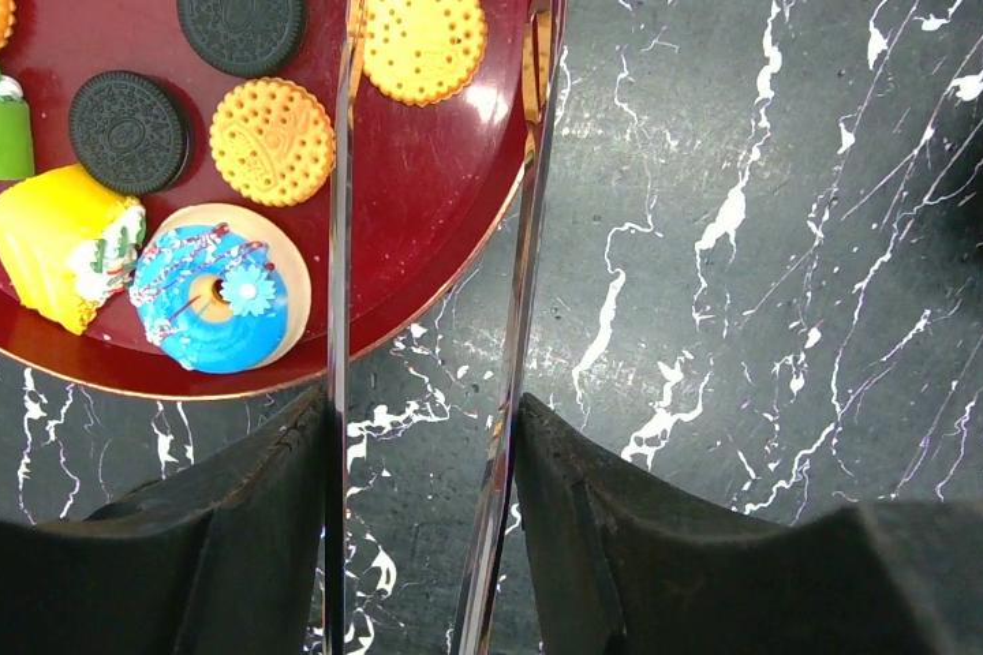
Query: Compared to the orange biscuit near (269, 122), does the red tray near (438, 150) lie to the left or the right in this wrist-camera image?
Result: Right.
Query: which object is farther from the fingertips, the blue donut near (205, 266) or the yellow cake slice near (64, 225)? just the name please.
Result: The yellow cake slice.
Query: With the blue donut near (205, 266) as the fixed target, is the orange biscuit near (269, 122) moved down or up in the image?
Result: Down.
Query: Using the red tray near (438, 150) as the origin, is the blue donut near (205, 266) up or down along the image's vertical axis?
Result: Down.
